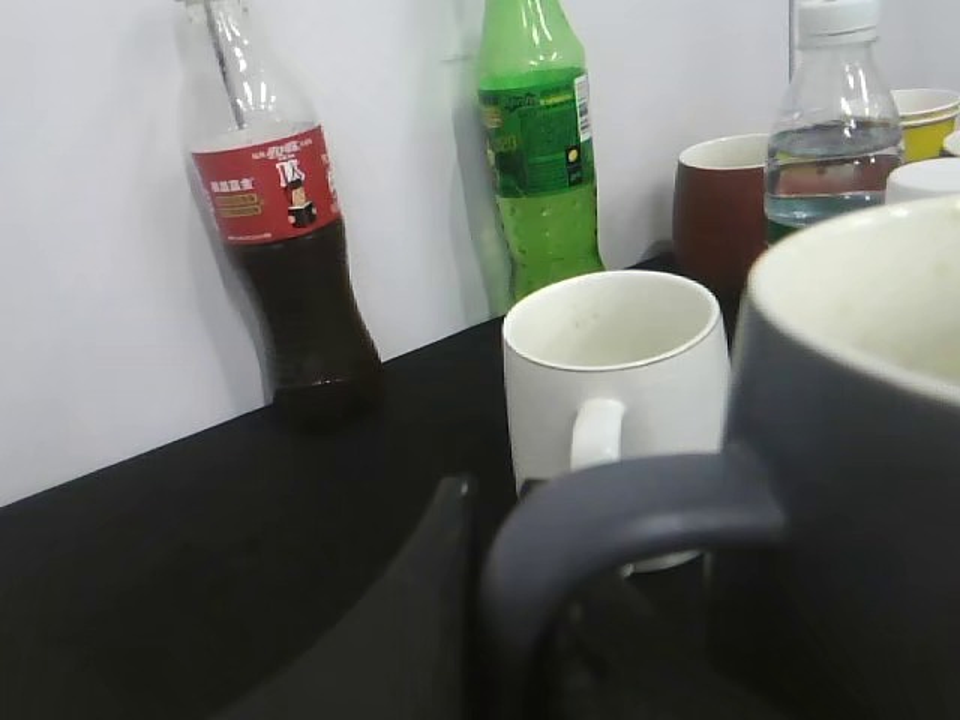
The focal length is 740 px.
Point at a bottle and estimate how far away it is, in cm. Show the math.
Location: (531, 66)
Edge pixels: (488, 151), (591, 141)
Span in the image = sqrt((591 - 488)**2 + (151 - 141)**2) = 103 px
Physical span ~ 5.5 cm
Distance from the camera = focal length * physical span / span in the image = 740 * 5.5 / 103 = 39.5 cm
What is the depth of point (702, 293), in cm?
27.3
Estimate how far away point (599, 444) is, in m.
0.221
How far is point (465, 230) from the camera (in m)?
0.459
